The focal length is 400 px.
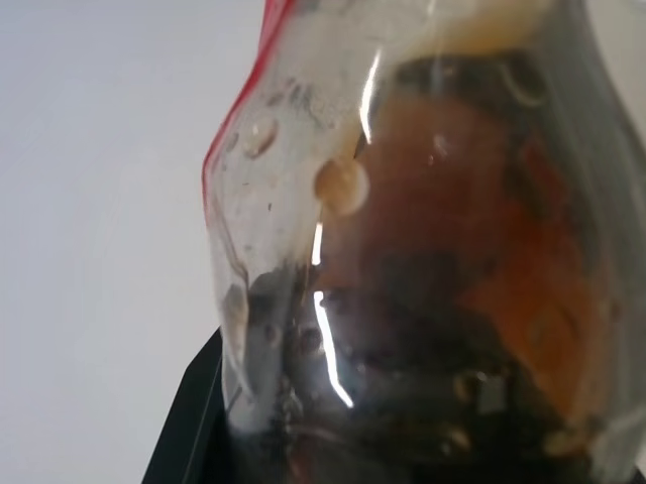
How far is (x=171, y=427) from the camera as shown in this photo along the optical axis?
0.200ft

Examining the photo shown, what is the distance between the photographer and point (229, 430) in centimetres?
6.7

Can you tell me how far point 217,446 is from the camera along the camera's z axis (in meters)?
0.07

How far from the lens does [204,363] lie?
0.07 m

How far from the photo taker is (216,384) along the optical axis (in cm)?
7.0
